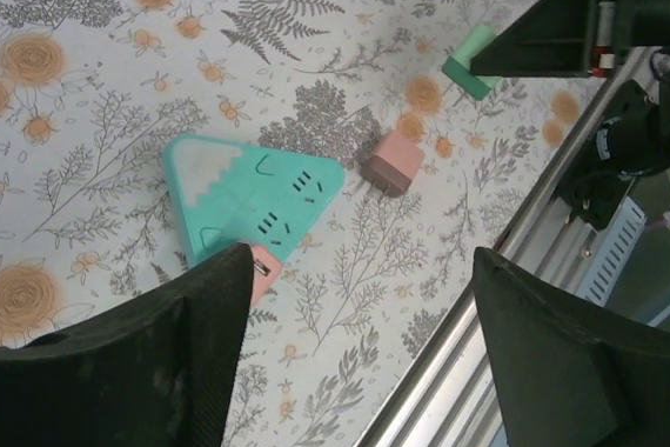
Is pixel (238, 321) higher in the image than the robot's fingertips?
No.
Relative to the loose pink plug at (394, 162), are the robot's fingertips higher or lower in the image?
In the image, the robot's fingertips appear lower than the loose pink plug at (394, 162).
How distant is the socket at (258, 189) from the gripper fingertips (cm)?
Around 20.6 centimetres to the socket at (258, 189).
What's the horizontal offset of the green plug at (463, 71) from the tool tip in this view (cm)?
Maybe 7.7 centimetres right.
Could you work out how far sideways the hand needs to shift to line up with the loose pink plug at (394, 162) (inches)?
Just about 1.1 inches right.
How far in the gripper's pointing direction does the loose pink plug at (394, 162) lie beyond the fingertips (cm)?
That'd be 19.5 centimetres.
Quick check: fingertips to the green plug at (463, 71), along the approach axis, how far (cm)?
22.0 centimetres forward.
